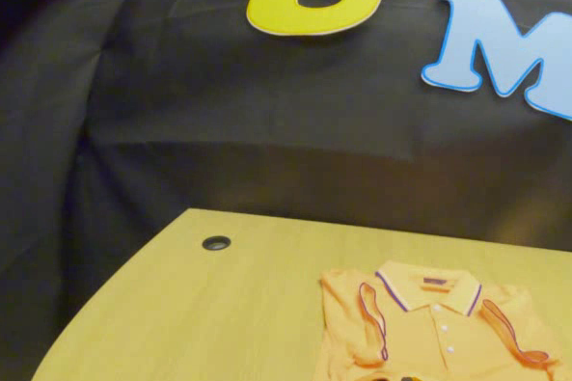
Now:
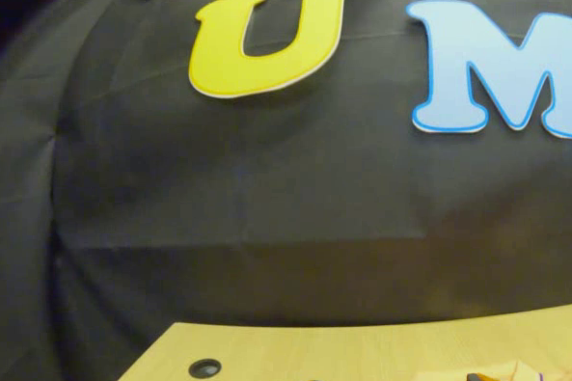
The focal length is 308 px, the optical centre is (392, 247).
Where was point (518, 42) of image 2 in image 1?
[524, 31]
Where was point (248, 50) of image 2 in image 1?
[301, 1]
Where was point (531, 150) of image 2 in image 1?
[511, 115]
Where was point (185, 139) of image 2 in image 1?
[236, 62]
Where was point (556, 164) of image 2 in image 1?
[529, 130]
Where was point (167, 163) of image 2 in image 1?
[215, 79]
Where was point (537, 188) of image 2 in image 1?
[508, 143]
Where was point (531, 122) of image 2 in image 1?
[515, 93]
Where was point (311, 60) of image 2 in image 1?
[353, 17]
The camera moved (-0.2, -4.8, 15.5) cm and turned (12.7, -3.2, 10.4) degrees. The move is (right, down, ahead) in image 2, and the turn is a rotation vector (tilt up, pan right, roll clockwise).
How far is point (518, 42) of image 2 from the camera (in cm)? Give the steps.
In image 1: (524, 31)
Lens distortion: too large to triangulate
Depth ≈ 38.4 cm
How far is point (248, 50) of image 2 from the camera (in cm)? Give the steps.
In image 1: (301, 1)
Lens distortion: too large to triangulate
Depth ≈ 38.6 cm
